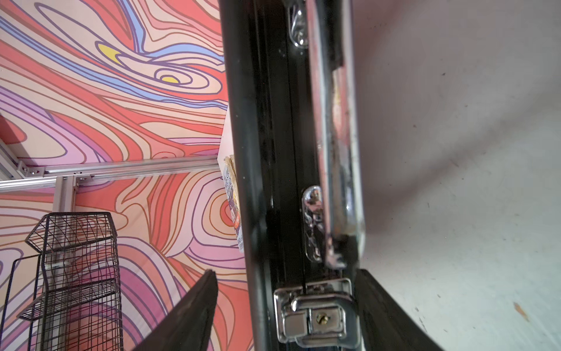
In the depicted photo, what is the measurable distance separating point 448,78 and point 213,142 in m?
0.625

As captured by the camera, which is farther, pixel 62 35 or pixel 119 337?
pixel 119 337

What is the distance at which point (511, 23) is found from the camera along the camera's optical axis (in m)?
0.109

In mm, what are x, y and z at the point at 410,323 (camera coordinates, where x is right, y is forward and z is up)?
(40, 61, -44)

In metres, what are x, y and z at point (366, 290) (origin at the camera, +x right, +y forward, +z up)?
(0.034, 0.079, -0.044)

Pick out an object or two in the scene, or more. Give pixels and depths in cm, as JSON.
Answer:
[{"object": "latch", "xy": [316, 312], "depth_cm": 8.5}]

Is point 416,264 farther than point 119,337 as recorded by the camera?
No

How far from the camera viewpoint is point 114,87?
16.56 inches

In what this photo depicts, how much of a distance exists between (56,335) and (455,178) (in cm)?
60.8

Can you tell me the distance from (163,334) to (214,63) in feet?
1.673

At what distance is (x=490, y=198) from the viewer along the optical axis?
124 millimetres

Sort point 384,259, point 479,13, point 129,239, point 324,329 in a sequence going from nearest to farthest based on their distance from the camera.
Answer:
point 324,329 → point 479,13 → point 384,259 → point 129,239

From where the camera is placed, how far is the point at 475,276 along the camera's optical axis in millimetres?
135

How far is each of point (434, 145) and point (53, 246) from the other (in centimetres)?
64.0

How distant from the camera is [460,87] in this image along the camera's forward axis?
5.10 inches

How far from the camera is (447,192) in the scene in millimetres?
142

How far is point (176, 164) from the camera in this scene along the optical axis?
2.096ft

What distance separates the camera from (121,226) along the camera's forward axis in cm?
49.6
